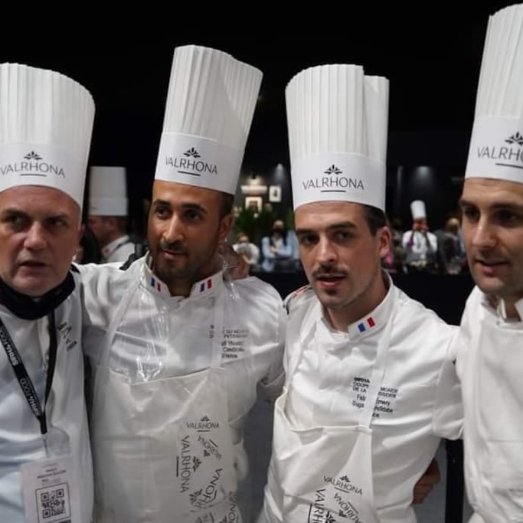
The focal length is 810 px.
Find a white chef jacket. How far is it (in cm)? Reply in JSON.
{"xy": [187, 333], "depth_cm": 162.2}
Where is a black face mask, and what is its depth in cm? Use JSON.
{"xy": [34, 303], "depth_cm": 138.1}
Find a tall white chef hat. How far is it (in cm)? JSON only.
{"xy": [207, 118], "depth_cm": 168.5}
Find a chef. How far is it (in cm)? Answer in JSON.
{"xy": [351, 322], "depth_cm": 156.7}
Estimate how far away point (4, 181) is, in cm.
140.4
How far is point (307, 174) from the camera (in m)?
1.60
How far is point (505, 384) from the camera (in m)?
1.28
